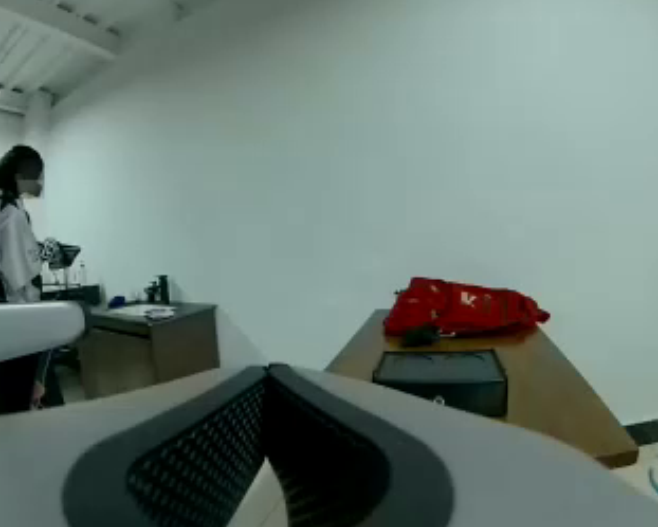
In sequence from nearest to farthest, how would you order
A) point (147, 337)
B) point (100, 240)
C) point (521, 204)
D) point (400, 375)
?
point (400, 375) < point (521, 204) < point (147, 337) < point (100, 240)

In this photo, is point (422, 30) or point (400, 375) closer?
point (400, 375)

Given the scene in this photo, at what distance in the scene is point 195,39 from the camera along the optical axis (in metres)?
1.652

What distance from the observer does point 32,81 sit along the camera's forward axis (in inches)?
80.15

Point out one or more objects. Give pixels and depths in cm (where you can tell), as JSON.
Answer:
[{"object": "table", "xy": [557, 413]}, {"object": "box", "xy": [441, 379], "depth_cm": 57.6}]

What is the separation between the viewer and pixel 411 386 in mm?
583

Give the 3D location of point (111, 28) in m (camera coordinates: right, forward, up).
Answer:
(-1.680, 1.741, 1.848)

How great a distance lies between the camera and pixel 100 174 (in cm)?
206.2

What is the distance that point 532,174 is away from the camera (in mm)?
1189

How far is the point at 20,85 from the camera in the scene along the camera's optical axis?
79.81 inches

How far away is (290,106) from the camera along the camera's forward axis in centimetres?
149.6

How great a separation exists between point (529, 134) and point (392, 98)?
23.86 inches

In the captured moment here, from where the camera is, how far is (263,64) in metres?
1.518

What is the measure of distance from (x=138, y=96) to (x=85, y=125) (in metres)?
0.785

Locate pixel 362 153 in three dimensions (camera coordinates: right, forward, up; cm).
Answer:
(16.3, 141.0, 49.7)

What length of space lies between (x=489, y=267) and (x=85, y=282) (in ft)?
9.242

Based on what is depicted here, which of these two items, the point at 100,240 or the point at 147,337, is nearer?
the point at 147,337

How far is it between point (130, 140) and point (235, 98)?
3.205 feet
